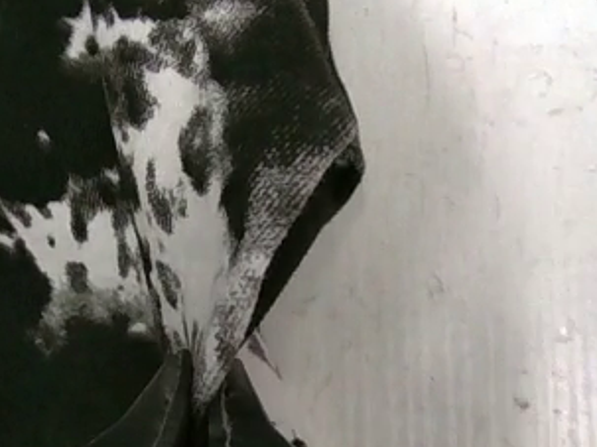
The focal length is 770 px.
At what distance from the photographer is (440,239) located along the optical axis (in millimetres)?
180

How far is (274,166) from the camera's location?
11.6 cm

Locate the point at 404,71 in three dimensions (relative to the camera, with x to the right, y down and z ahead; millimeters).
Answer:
(25, -36, 190)

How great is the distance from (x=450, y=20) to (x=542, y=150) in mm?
39

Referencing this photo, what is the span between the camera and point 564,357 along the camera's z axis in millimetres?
169

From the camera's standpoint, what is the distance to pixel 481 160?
18.2cm

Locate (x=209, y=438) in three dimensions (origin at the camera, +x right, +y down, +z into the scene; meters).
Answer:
(-0.012, 0.029, 0.101)

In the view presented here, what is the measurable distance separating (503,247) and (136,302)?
0.278 ft

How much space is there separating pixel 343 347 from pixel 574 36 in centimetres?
8.8

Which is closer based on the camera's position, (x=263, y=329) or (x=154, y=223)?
(x=154, y=223)

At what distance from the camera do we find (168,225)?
13.1 cm

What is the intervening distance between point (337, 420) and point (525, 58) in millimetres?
94

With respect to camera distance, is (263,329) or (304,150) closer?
(304,150)

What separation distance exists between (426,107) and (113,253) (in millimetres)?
82

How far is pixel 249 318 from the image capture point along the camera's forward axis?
11.7 centimetres

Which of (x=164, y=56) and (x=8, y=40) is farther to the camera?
(x=8, y=40)

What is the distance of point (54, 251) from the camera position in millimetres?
186

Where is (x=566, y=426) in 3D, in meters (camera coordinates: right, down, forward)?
(0.057, 0.044, 0.166)

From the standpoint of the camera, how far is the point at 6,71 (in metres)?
0.200

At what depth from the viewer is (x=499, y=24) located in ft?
0.617

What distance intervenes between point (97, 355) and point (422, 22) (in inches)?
4.39
